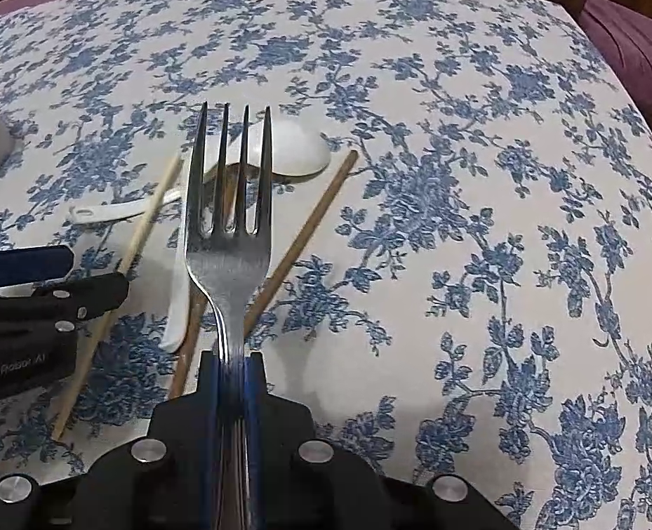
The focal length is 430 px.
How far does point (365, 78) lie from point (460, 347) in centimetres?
23.2

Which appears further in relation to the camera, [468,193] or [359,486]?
[468,193]

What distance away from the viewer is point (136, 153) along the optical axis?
0.924 feet

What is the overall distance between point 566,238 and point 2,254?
0.315m

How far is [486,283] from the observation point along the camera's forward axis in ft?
0.719

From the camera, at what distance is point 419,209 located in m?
0.248

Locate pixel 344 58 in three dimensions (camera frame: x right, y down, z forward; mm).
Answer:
(23, -180, 351)

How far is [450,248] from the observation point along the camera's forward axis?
233 millimetres

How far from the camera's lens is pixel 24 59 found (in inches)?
16.22

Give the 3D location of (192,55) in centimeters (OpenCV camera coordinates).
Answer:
(-11.9, -20.1, 36.5)

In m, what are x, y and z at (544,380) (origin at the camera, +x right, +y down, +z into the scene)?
(0.110, 0.055, 0.189)

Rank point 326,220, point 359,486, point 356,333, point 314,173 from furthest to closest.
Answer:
point 314,173
point 326,220
point 356,333
point 359,486

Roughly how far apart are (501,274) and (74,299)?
20.9 cm

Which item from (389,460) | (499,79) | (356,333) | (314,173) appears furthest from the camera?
(499,79)

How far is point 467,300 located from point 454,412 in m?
0.058

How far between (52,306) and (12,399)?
93mm

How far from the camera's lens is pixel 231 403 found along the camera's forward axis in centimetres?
10.9

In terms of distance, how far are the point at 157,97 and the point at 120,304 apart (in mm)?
214

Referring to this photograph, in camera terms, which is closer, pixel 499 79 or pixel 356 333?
pixel 356 333

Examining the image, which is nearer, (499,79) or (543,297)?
(543,297)

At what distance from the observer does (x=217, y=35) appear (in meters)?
0.389

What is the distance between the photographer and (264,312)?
20.9 cm

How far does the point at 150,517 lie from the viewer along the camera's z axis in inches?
2.44
